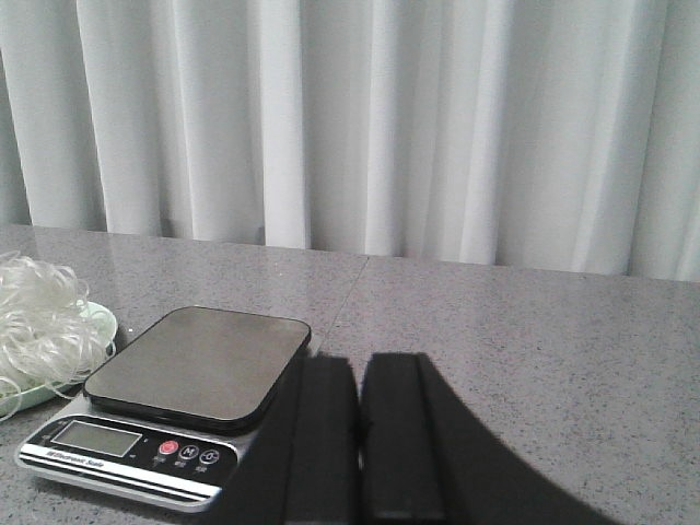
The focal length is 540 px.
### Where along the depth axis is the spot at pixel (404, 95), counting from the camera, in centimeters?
The camera is 67.6 cm from the spot at pixel (404, 95).

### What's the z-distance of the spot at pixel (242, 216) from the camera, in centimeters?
Around 80.9 cm.

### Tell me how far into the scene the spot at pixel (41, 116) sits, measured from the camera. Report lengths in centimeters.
It's about 79.7 cm away.

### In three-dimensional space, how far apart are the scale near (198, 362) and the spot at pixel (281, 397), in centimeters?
Straight line: 34.7 cm.

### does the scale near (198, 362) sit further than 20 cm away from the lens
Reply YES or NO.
YES

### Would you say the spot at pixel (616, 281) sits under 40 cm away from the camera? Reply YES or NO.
NO

